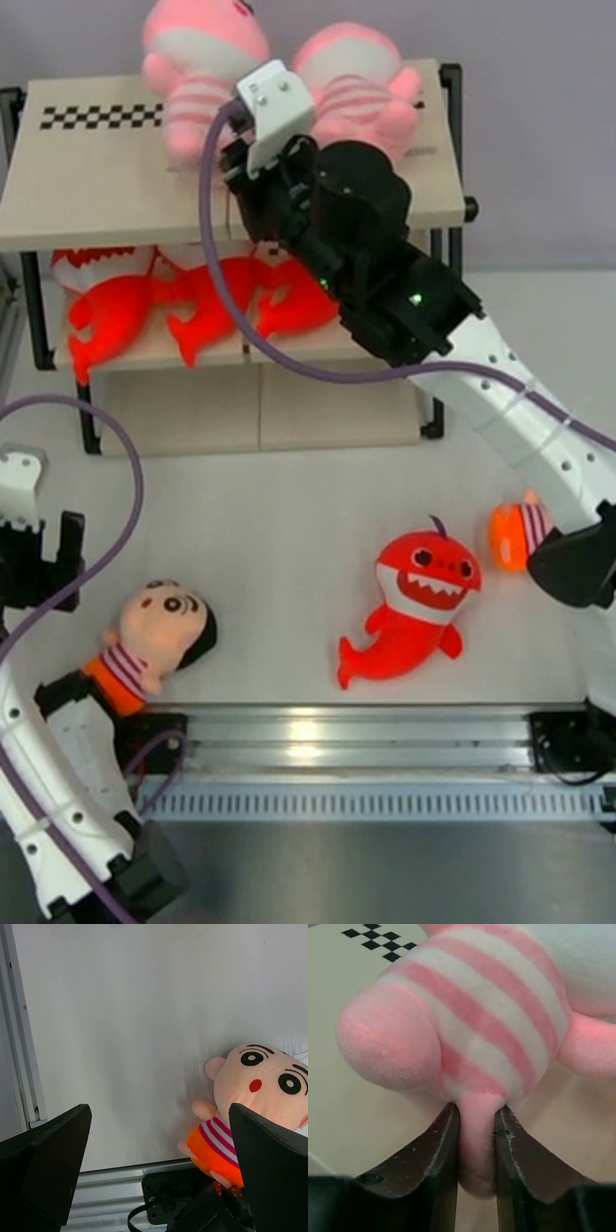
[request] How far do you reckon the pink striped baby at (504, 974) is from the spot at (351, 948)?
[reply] 0.215 meters
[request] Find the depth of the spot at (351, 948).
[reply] 0.301 meters
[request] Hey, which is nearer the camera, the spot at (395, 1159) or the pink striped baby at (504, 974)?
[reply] the spot at (395, 1159)
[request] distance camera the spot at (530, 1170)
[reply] 0.080 meters
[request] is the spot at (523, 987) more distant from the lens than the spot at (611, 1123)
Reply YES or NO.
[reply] NO
